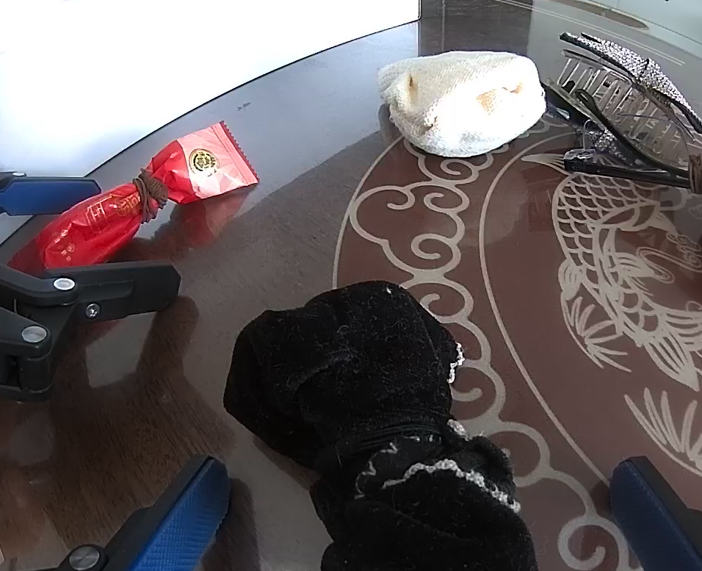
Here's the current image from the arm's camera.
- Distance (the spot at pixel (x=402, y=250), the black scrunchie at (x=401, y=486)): 0.10 metres.
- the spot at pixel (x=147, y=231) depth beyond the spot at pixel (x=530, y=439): 0.08 metres.
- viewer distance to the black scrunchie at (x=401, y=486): 0.07 metres.
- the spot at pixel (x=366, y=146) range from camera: 0.22 metres.
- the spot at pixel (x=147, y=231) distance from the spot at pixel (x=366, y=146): 0.11 metres.
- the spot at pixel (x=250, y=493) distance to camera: 0.11 metres.
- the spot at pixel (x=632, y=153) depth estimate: 0.17 metres.
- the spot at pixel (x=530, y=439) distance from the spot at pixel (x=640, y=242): 0.10 metres.
